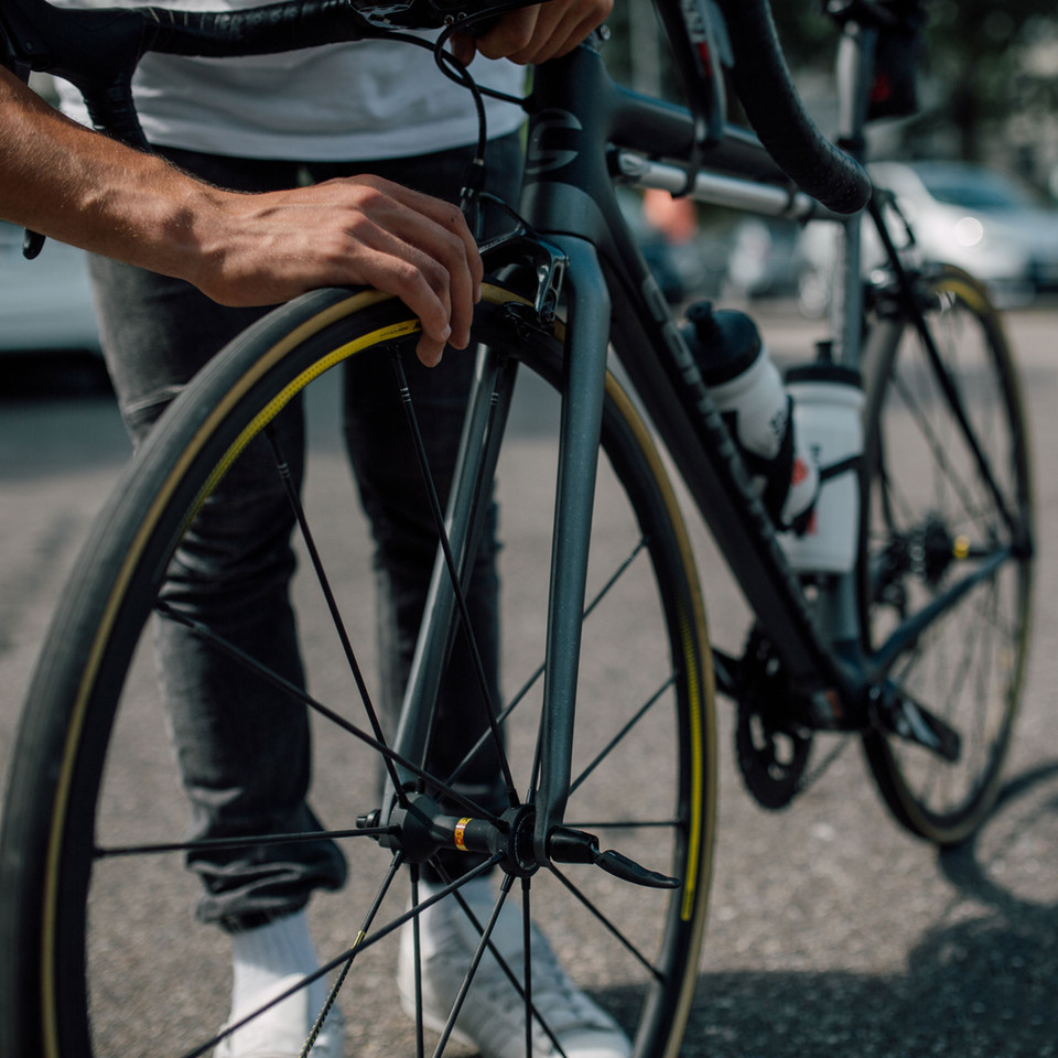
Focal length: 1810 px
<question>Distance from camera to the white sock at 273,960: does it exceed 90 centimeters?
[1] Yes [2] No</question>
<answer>[1] Yes</answer>
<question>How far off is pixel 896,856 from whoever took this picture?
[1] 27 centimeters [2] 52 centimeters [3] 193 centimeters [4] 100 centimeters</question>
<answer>[3] 193 centimeters</answer>
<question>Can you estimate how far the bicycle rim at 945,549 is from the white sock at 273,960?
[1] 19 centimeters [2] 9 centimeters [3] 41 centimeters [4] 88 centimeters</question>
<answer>[4] 88 centimeters</answer>
